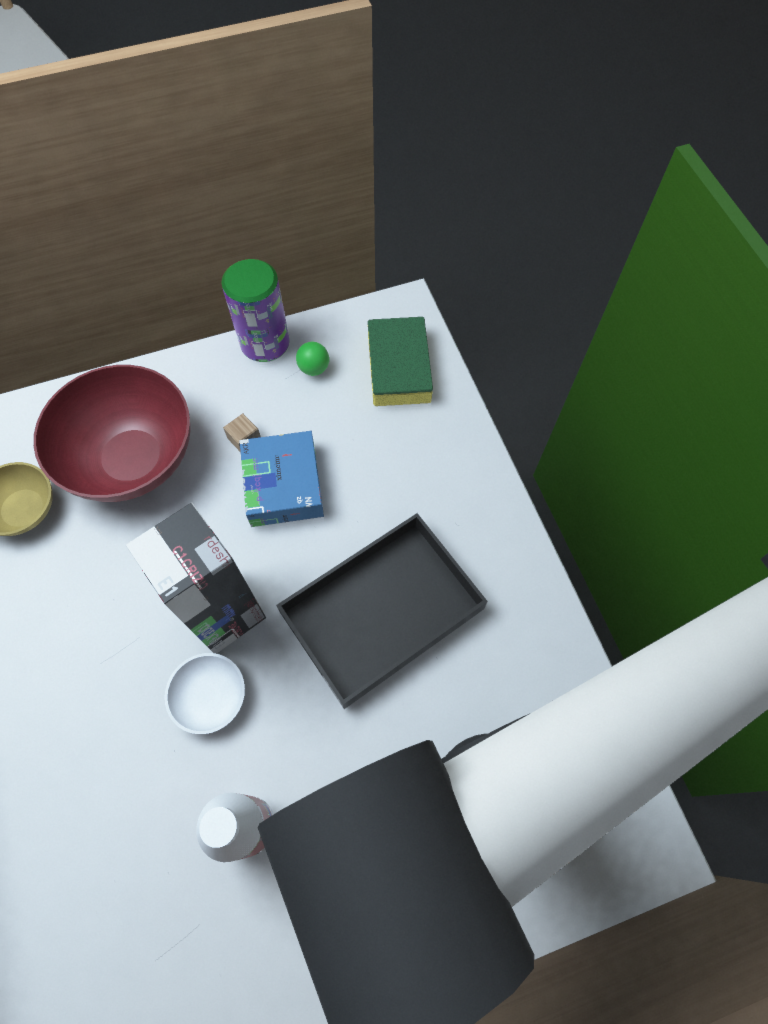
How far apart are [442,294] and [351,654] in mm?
1544

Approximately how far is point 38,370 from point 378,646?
0.855 meters

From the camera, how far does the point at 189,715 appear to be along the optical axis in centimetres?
71.9

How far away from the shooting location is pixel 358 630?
760mm

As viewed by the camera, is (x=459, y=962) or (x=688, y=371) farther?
(x=688, y=371)

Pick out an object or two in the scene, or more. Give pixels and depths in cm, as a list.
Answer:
- bowl [204,693]: 73.1 cm

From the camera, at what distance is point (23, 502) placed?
0.821 metres

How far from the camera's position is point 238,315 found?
0.828 metres

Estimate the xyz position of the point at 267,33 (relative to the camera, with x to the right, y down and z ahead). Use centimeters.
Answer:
(-14.4, -59.0, 85.1)

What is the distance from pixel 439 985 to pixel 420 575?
541 millimetres

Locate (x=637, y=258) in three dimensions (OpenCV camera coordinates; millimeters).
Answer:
(398, -398, 1085)

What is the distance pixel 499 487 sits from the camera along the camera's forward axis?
0.835m

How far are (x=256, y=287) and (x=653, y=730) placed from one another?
0.650m

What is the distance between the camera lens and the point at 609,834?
0.680 m

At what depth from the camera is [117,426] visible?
86.2cm

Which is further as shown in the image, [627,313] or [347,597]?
[627,313]

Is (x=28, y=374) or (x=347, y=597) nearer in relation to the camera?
(x=347, y=597)

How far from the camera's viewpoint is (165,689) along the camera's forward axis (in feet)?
2.344
